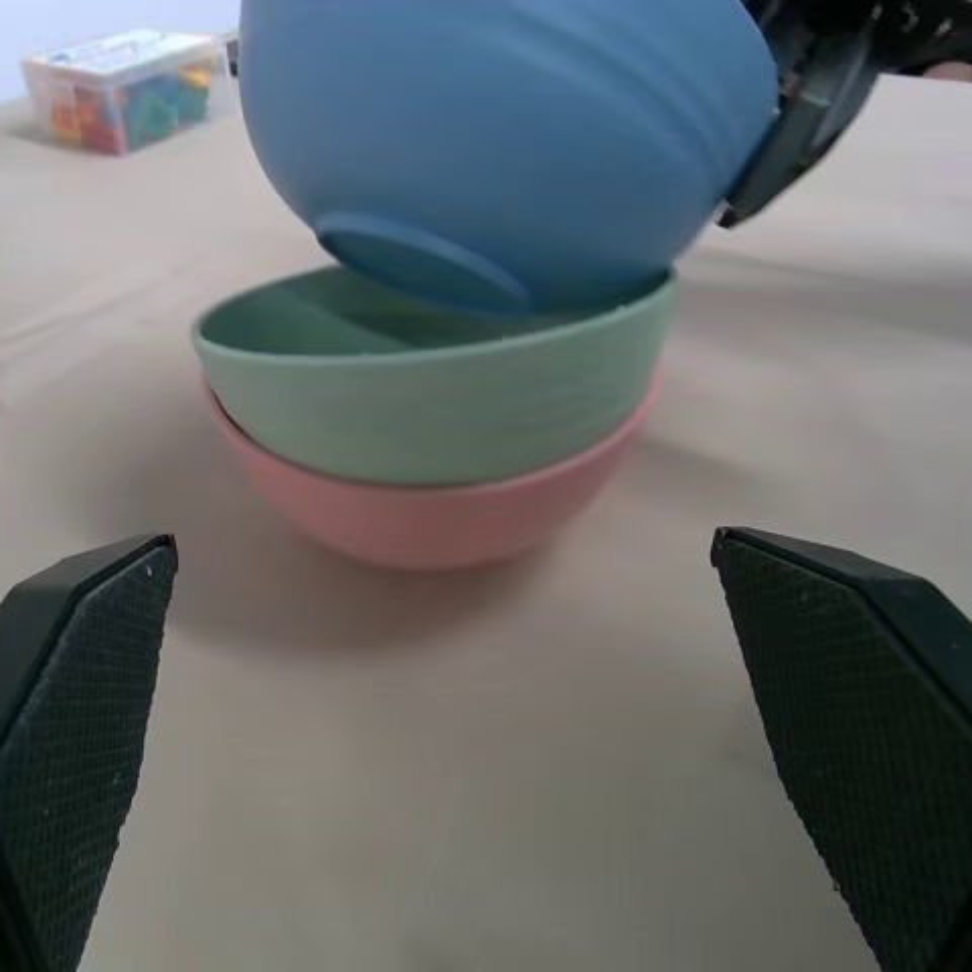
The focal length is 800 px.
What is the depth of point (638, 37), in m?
0.164
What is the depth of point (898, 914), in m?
0.067
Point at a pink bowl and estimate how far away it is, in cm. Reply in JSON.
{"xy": [434, 527], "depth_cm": 20.4}
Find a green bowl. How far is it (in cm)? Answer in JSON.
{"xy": [365, 383], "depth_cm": 17.6}
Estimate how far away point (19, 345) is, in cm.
39.0
